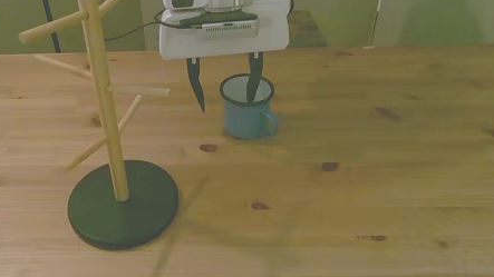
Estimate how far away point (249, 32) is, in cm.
65.9
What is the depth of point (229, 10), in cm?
63.3
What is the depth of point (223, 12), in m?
0.632
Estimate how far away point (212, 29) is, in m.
0.654
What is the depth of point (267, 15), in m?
0.653
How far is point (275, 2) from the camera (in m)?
0.645
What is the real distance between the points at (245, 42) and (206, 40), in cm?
6.0
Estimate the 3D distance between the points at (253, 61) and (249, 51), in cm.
1.8
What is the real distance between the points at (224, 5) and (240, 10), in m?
0.039
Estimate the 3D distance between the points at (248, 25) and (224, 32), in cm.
3.7
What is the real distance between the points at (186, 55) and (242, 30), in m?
0.092
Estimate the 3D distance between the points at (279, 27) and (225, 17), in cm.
8.6
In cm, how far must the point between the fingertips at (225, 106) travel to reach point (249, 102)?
3.9
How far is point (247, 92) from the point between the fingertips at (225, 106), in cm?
4.3
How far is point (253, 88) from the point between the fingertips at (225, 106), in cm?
5.6
